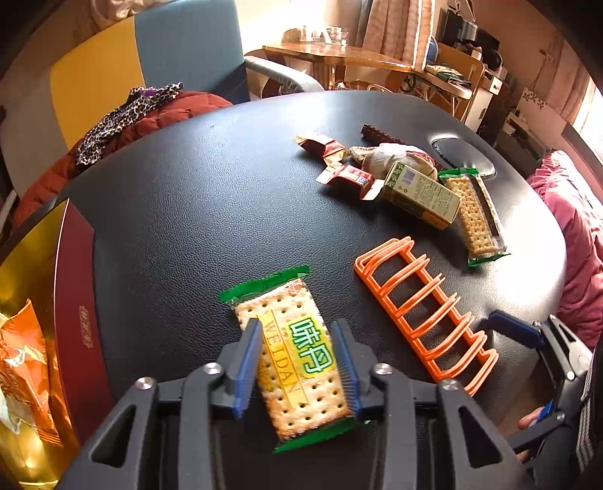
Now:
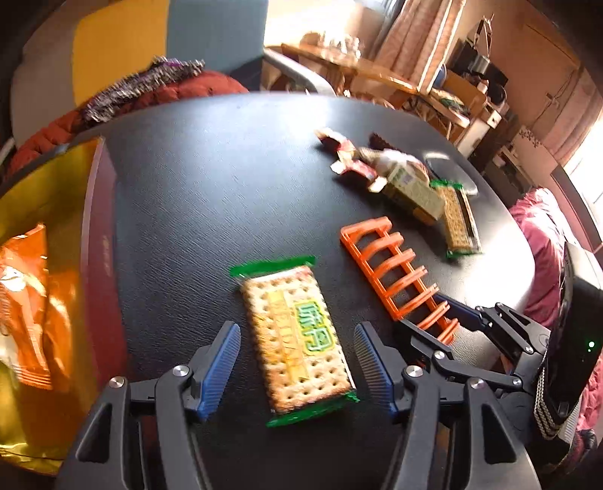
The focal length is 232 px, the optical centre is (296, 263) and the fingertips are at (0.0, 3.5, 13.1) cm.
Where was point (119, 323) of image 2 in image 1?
[105, 381]
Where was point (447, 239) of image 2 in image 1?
[466, 243]
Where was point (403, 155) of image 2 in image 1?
[402, 147]
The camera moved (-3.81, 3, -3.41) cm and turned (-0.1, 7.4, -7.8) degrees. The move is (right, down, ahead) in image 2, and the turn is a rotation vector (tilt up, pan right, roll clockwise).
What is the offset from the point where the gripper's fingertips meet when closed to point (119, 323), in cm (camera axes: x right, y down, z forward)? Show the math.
In image 1: (105, 381)
Lens distortion: too large to triangulate
Depth ≈ 12.2 cm
Right of the camera ≈ -12.2 cm
Down from the camera ≈ 4.1 cm
Offset = (right, down, depth) - fingertips = (-12.2, 4.1, 12.2) - (0.0, 3.5, 13.1) = (-12.2, 0.6, -0.9) cm
Between the fingers? no
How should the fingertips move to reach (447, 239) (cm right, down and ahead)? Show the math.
In image 1: (466, 243)
Lens distortion: too large to triangulate
Depth ≈ 23.3 cm
Right of the camera ≈ 17.9 cm
Down from the camera ≈ -2.9 cm
Offset = (right, down, depth) - fingertips = (17.9, -2.9, 23.3) - (0.0, 3.5, 13.1) = (17.9, -6.4, 10.2) cm
Between the fingers? no
